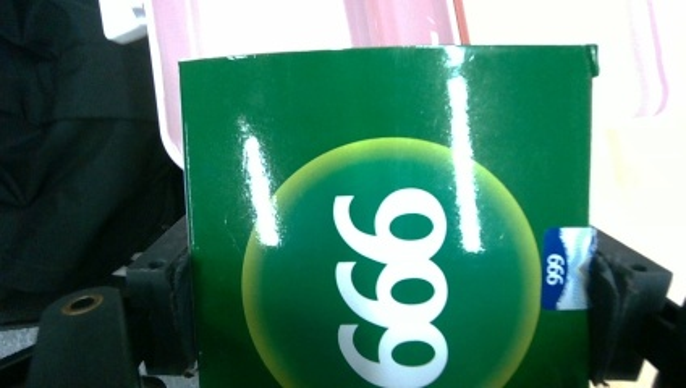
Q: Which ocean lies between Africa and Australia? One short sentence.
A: The Indian Ocean lies between Africa and Australia.
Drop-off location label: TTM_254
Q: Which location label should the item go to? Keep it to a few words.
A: TTM_254
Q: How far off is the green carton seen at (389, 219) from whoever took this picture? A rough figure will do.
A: approximately 0.07 metres
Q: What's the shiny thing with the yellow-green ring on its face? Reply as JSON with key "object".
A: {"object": "green box"}
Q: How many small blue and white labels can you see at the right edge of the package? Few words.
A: Just one
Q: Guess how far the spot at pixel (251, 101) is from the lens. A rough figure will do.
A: approximately 0.07 metres
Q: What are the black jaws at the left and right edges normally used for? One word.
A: Gripping
